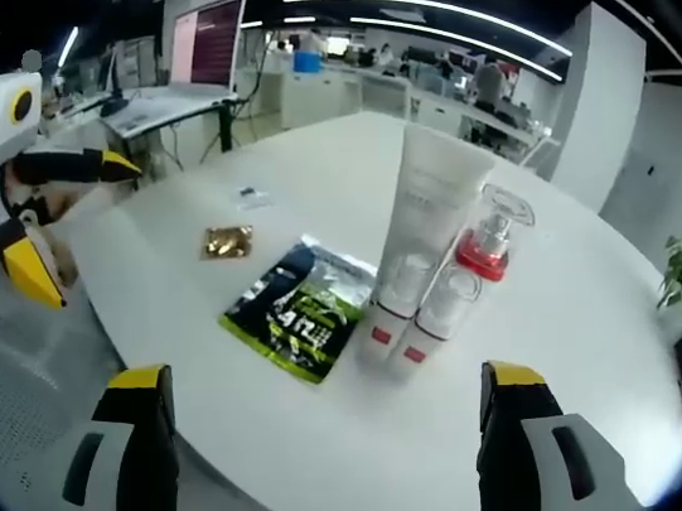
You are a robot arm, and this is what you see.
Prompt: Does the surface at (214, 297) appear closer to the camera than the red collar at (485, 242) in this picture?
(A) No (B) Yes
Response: A

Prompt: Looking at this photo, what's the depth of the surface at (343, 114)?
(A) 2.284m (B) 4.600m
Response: A

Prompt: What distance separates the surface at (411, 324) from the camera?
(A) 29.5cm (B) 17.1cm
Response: B

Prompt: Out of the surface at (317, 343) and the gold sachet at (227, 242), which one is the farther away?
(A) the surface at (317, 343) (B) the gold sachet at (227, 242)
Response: B

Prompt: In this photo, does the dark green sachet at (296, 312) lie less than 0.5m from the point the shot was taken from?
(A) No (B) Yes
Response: B

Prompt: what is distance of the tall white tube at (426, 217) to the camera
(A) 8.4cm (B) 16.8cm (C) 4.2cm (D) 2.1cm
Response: B

